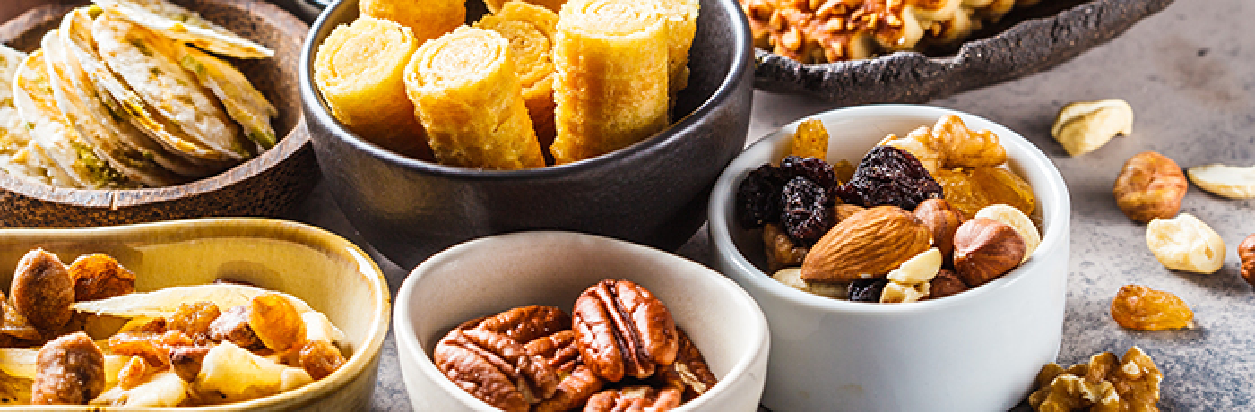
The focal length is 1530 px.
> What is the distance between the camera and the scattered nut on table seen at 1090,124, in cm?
Around 34.9 centimeters.
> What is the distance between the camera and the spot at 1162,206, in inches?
12.7 inches, roughly.
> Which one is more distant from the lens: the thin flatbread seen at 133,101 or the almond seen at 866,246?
The thin flatbread is the farther one.
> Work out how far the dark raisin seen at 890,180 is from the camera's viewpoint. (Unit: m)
Approximately 0.281 meters.
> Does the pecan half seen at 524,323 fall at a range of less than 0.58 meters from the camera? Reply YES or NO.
YES
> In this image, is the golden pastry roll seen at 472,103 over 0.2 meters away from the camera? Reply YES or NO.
YES
